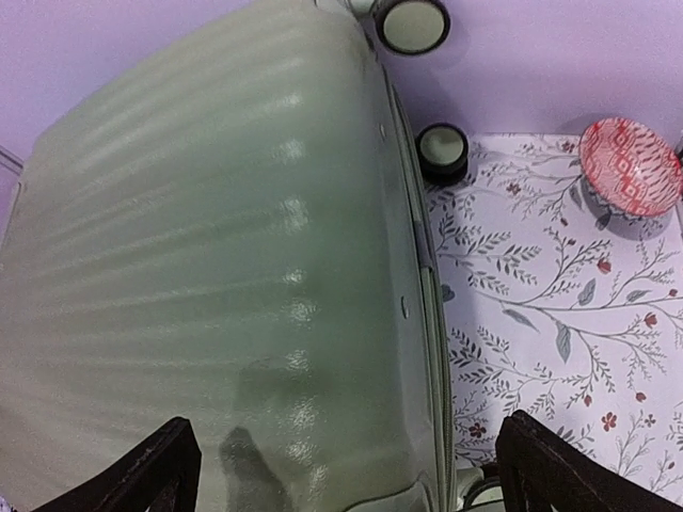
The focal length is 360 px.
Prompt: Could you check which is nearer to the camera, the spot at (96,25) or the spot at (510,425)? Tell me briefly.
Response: The spot at (510,425).

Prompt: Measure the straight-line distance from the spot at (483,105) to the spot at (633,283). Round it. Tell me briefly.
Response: Just about 24 centimeters.

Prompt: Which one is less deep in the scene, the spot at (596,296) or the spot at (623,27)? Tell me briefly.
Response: The spot at (623,27) is nearer the lens.

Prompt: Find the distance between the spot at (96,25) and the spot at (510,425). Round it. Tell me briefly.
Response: I get 48 centimeters.

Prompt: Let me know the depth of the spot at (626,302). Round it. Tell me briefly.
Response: I'd say 28 centimeters.

